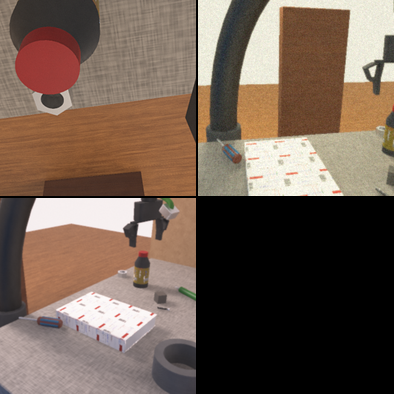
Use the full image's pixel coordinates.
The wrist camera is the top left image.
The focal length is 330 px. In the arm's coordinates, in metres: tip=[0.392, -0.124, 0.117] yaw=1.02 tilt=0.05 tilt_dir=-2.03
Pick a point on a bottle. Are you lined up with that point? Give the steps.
Bottle: pixel (56, 22)
Spot straight below the gripper: (51, 51)
Error right in the picture ≈ 0.001 m
Error up in the picture ≈ 0.006 m
Picture right, in the arm's axes = (cos(yaw), sin(yaw)) = (cos(1.02), sin(1.02)) = (0.523, 0.852)
Picture up, in the arm's axes = (-sin(yaw), cos(yaw)) = (-0.852, 0.523)
Move = error right × picture right + error up × picture up = 0.001 × (0.523, 0.852) + 0.006 × (-0.852, 0.523) = (-0.005, 0.004) m
Goal = tip + move = (0.392, -0.124) + (-0.005, 0.004) = (0.387, -0.120) m
Length of the move = √((-0.005)² + 0.004²) = 0.006 m
Lined up (within 0.02 m)? 0.006 < 0.02, so yes
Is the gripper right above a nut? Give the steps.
Nut: pixel (53, 102)
Spot straight below the gripper: (51, 51)
Error right in the picture ≈ -0.012 m
Error up in the picture ≈ -0.120 m
Picture right, in the arm's axes = (cos(yaw), sin(yaw)) = (cos(1.02), sin(1.02)) = (0.523, 0.852)
Picture up, in the arm's axes = (-sin(yaw), cos(yaw)) = (-0.852, 0.523)
Move = error right × picture right + error up × picture up = -0.012 × (0.523, 0.852) + (-0.120) × (-0.852, 0.523) = (0.096, -0.073) m
Goal = tip + move = (0.392, -0.124) + (0.096, -0.073) = (0.488, -0.197) m
Length of the move = √(0.096² + (-0.073)²) = 0.121 m
Lined up (within 0.02 m)? 0.121 ≥ 0.02, so no
